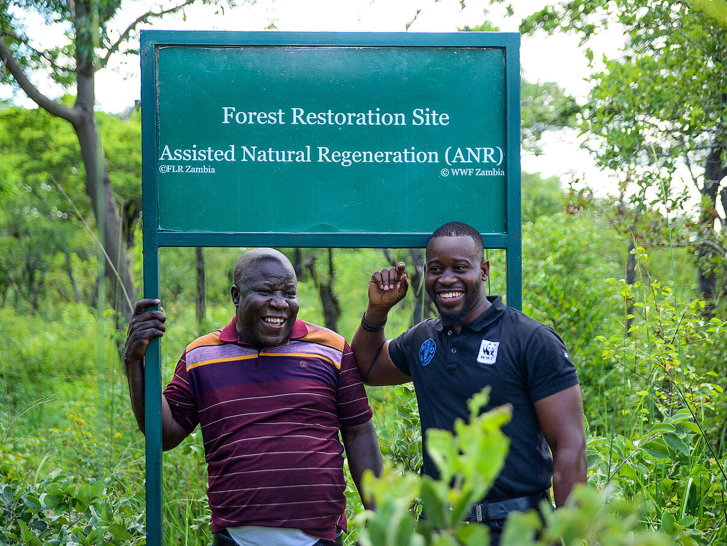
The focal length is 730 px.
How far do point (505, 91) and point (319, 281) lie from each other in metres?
10.0

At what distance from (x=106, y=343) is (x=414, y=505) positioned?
925cm

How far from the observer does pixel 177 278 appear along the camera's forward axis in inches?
651

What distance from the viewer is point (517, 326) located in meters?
2.54

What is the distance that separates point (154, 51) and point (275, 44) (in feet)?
1.58

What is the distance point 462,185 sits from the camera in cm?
297

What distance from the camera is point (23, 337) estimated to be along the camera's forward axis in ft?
46.2

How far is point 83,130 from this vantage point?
8516mm

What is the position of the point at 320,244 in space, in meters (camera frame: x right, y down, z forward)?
(-0.17, -0.11, 2.88)

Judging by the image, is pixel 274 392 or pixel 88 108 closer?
pixel 274 392

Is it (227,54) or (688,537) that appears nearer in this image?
(688,537)

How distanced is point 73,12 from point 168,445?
264 inches

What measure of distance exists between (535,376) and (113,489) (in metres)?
2.53

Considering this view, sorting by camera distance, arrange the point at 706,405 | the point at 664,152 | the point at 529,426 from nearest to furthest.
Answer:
the point at 529,426, the point at 706,405, the point at 664,152

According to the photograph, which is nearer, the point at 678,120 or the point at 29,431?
the point at 678,120

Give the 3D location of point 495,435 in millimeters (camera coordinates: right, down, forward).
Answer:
(142, 174, 785)

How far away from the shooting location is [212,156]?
9.68 feet

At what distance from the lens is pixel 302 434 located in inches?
109

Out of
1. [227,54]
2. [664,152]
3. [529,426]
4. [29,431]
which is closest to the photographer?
[529,426]

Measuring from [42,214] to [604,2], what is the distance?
54.9 feet

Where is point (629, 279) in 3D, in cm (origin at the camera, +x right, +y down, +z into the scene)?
(413, 11, 1140)

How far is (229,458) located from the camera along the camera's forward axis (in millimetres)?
2740

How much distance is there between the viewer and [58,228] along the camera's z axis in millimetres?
18781
